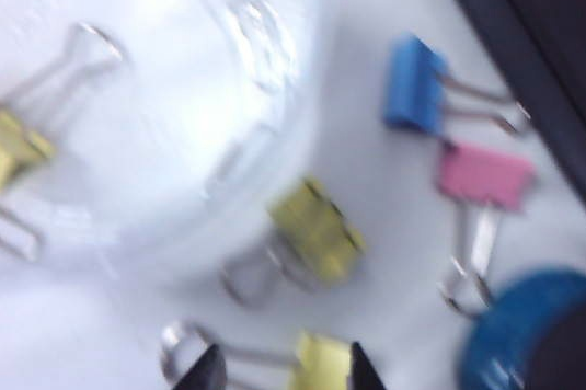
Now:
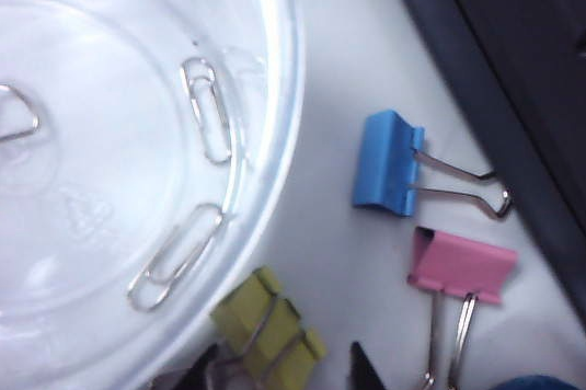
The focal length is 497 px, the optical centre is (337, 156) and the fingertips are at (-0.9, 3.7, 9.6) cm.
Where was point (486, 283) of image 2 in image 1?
[508, 191]
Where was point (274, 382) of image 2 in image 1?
[323, 264]
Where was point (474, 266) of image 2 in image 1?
[496, 177]
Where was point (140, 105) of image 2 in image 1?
[198, 41]
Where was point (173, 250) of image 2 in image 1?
[233, 160]
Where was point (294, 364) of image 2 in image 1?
[339, 251]
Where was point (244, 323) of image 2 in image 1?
[298, 218]
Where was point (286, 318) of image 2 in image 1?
[332, 216]
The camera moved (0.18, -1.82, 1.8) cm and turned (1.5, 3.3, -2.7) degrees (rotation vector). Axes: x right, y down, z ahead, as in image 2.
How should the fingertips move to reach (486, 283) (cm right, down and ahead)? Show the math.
Same point in image 1: (508, 191)
Lens distortion: small
With the camera's turn undone = (508, 191) rotated by (-1.5, -3.3, 2.7) degrees = (475, 211)
Disparity in y = 211 − 283 = -72 px
Pixels from centre = 211 − 156 = 55 px
Depth = (focal length × move down − pixels from centre × move ahead) ÷ disparity = (497 × (-1.82) − 55 × 1.8) ÷ (-72) = (-904.54 − 99) ÷ (-72) = -1003.54 ÷ (-72) = 13.9 cm
Right of the camera = (x − centre x) × depth ÷ focal length = (486 − 337) × 13.9 ÷ 497 = 4.2 cm
Down from the camera = (y − centre y) × depth ÷ focal length = (283 − 156) × 13.9 ÷ 497 = 3.6 cm
Offset = (right, down, depth) − fingertips = (4.2, 3.6, 13.9) − (-0.9, 3.7, 9.6) = (5.1, -0.1, 4.3) cm
Would the fingertips close on that exact spot? no
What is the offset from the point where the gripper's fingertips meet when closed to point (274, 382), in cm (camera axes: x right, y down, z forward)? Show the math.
Same point in image 1: (323, 264)
Lens distortion: small
With the camera's turn undone = (323, 264) rotated by (-1.5, -3.3, 2.7) degrees = (289, 277)
Disparity in y = 277 − 382 = -105 px
Pixels from centre = 277 − 156 = 121 px
Depth = (focal length × move down − pixels from centre × move ahead) ÷ disparity = (497 × (-1.82) − 121 × 1.8) ÷ (-105) = (-904.54 − 217.8) ÷ (-105) = -1122.34 ÷ (-105) = 10.7 cm
Right of the camera = (x − centre x) × depth ÷ focal length = (274 − 337) × 10.7 ÷ 497 = -1.4 cm
Down from the camera = (y − centre y) × depth ÷ focal length = (382 − 156) × 10.7 ÷ 497 = 4.9 cm
Offset = (right, down, depth) − fingertips = (-1.4, 4.9, 10.7) − (-0.9, 3.7, 9.6) = (-0.5, 1.2, 1.1) cm
Would the fingertips close on that exact spot? maybe
